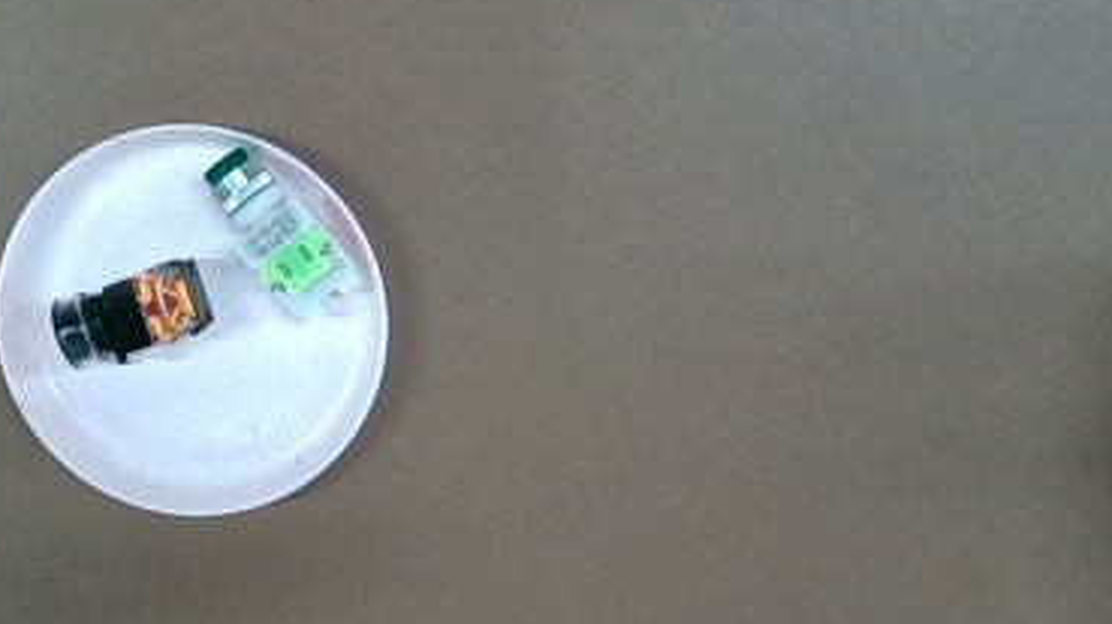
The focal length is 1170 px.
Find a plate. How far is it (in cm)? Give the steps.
Position in the image: (215, 423)
Endpoints: (191, 125), (191, 513)
Apparent span = 513 - 125 = 388 px
True span ≈ 18.5 cm
Depth = focal length × true span / apparent span = 1170 × 18.5 / 388 = 55.8 cm
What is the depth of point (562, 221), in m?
0.551
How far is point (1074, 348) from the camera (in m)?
0.553
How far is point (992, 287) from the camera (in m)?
0.550
